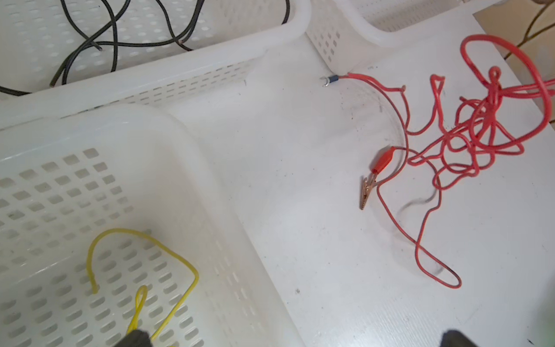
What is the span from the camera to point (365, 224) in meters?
0.31

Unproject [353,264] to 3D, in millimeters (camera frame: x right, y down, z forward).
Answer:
(79, 87, 291)

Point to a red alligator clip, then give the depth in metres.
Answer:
[379, 162], 0.328 metres

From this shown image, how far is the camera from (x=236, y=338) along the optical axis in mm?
207

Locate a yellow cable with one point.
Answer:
(169,246)

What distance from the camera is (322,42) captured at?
13.31 inches

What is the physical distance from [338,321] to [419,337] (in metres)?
0.09

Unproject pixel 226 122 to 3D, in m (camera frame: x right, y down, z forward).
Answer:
(-0.051, -0.048, 0.308)

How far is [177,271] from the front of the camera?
0.25 metres

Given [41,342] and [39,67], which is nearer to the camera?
[41,342]

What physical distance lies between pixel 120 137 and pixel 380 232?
25.5 centimetres

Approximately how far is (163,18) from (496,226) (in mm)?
454

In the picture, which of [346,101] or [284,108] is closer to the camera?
[284,108]

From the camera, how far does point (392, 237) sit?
312 mm

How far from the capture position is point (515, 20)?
0.49 m

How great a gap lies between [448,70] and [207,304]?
1.433 ft

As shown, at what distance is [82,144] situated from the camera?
0.17m

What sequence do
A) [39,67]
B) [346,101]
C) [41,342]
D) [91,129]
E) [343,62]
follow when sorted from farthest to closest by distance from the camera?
[346,101]
[343,62]
[39,67]
[41,342]
[91,129]

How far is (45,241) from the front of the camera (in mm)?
212
